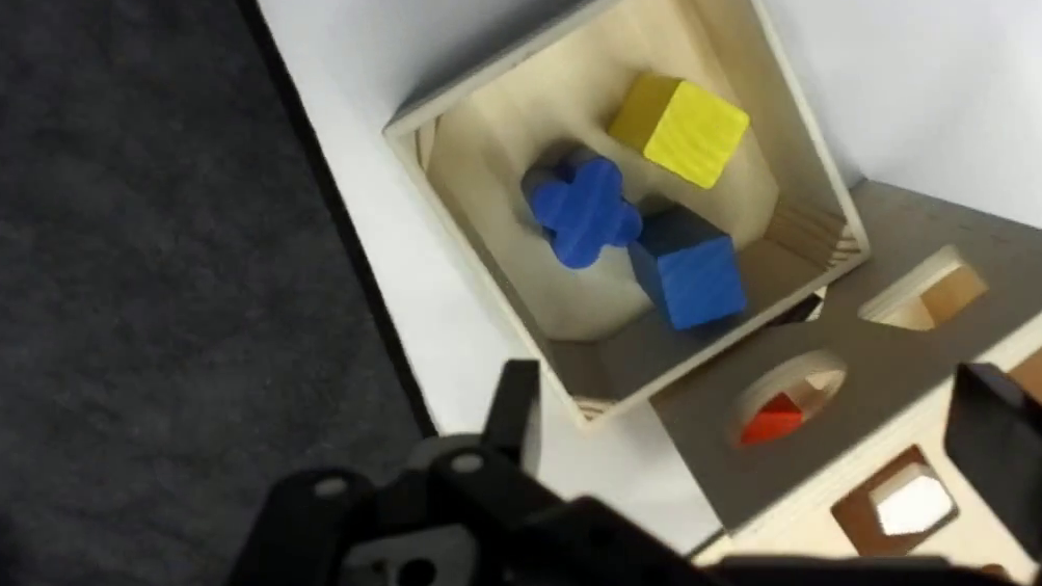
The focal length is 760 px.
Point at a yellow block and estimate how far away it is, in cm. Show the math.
Pixel: (680, 125)
Endpoints: (658, 164), (700, 87)
Span in the image = √((700 − 658)² + (164 − 87)²) = 88 px
Physical span ≈ 2.9 cm
Depth = focal length × physical span / span in the image = 760 × 2.9 / 88 = 25.0 cm
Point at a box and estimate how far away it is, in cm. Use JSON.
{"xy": [676, 24], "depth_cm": 30.7}
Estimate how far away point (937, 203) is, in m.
0.300
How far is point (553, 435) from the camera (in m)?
0.357
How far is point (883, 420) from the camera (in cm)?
22.1
